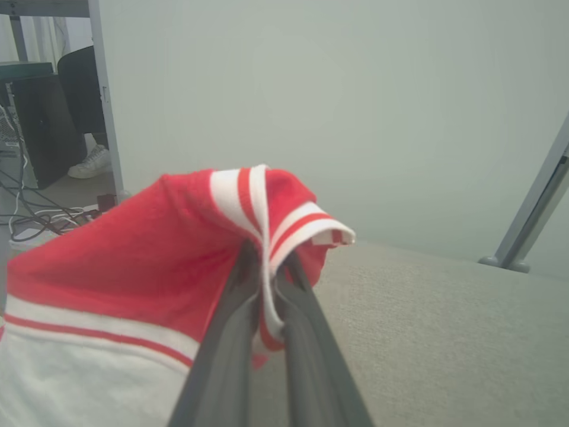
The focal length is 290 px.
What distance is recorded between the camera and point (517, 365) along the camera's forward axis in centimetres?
24.9

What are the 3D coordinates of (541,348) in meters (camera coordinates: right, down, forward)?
(0.246, 0.129, 0.271)

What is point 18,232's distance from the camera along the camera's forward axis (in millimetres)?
951

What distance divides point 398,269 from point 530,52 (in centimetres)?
48.6

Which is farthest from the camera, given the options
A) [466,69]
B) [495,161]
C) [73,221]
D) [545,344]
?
[73,221]

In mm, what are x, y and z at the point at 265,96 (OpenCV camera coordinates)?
(-42, -251, 637)

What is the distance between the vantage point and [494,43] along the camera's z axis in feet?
1.736

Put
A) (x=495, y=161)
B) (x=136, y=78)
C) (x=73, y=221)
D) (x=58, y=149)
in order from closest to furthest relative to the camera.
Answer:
1. (x=495, y=161)
2. (x=136, y=78)
3. (x=73, y=221)
4. (x=58, y=149)

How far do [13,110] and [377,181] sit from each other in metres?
1.416

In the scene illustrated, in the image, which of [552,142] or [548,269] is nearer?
[552,142]

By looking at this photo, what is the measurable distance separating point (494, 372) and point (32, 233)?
1.267m

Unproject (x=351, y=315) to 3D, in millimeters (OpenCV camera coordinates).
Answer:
(66, 101, 285)

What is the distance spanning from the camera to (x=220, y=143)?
69.9cm

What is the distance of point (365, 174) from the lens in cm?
66.8

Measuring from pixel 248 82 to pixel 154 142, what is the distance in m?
0.285

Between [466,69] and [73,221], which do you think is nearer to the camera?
[466,69]

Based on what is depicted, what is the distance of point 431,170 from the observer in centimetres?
64.0

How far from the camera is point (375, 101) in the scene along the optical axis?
604 millimetres

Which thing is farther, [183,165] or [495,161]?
[183,165]

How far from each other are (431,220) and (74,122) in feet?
5.666

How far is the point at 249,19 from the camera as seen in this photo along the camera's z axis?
1.903ft

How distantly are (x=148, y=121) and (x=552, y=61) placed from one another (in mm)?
835

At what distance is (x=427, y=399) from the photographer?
21.4cm
